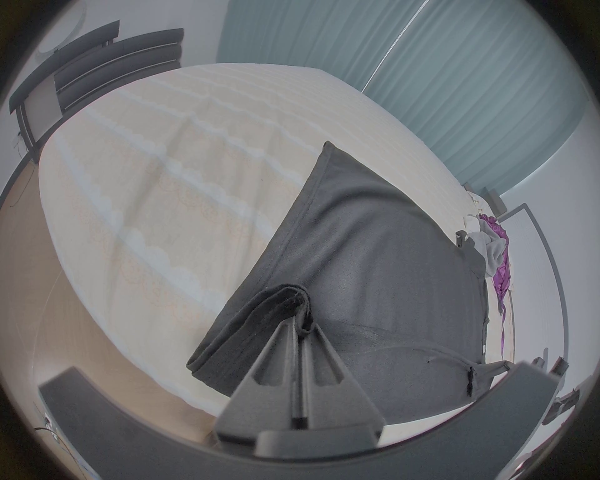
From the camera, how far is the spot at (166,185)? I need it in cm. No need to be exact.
12 centimetres
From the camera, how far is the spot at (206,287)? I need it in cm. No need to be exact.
10 centimetres
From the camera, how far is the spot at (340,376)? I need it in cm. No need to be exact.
5 centimetres
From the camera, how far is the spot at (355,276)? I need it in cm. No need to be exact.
15 centimetres
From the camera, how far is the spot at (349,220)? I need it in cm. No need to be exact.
18 centimetres
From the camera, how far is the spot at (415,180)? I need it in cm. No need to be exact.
35 centimetres
